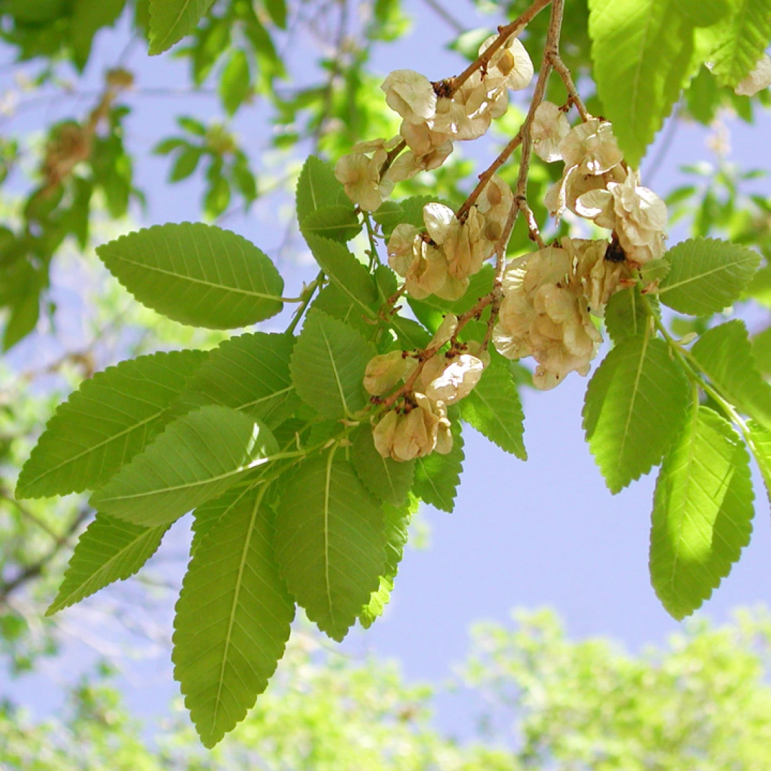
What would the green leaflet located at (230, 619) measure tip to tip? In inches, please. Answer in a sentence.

From one end to the other, the green leaflet located at (230, 619) is roughly 2.4in.

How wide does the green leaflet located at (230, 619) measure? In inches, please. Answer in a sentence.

In reality, the green leaflet located at (230, 619) is 1.1in wide.

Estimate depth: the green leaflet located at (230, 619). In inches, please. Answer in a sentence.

The photo places the green leaflet located at (230, 619) at a depth of 12.4in.

